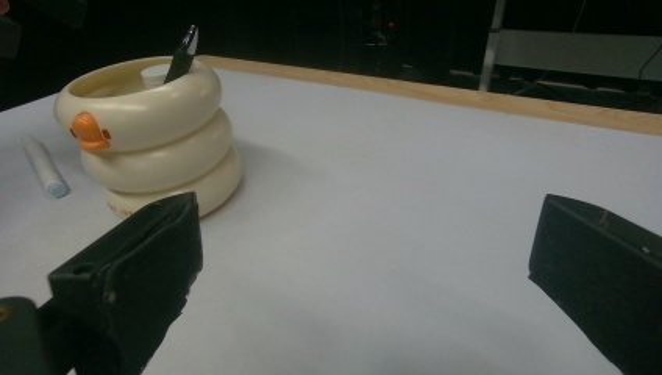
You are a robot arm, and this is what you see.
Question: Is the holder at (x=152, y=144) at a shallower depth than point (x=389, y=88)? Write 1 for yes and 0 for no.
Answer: 1

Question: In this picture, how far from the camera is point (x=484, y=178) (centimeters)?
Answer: 26.6 centimeters.

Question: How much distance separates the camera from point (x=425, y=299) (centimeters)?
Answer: 18.6 centimeters.

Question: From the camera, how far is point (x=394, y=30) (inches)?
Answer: 73.4 inches.

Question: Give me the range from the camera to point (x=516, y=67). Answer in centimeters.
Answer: 154.9 centimeters.

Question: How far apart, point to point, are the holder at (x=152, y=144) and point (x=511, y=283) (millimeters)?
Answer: 223 millimeters.

